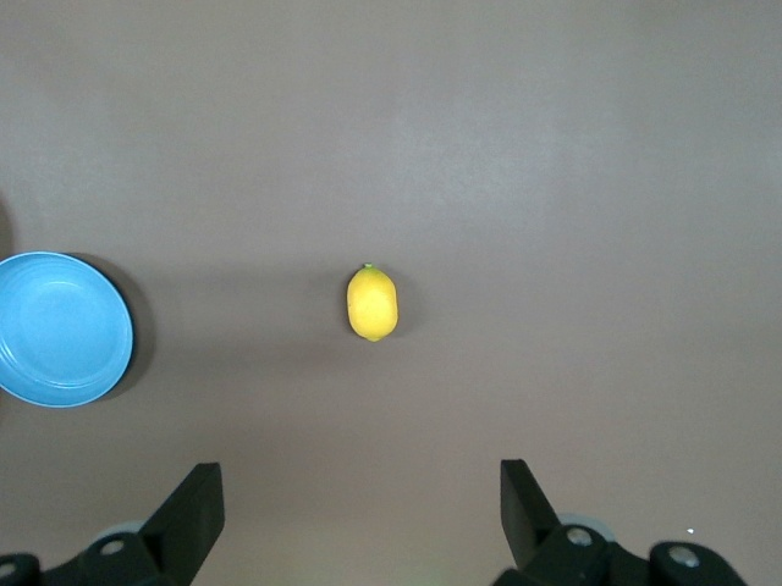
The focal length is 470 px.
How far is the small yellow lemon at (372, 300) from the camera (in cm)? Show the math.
Real span ~ 9.3 cm
Endpoints: (372, 264), (372, 341)
Span in pixels = 341 - 264 = 77 px
Distance = focal length * real span / span in pixels = 470 * 9.3 / 77 = 56.8 cm
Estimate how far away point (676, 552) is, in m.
0.096
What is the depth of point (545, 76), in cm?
56.2
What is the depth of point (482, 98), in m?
0.565
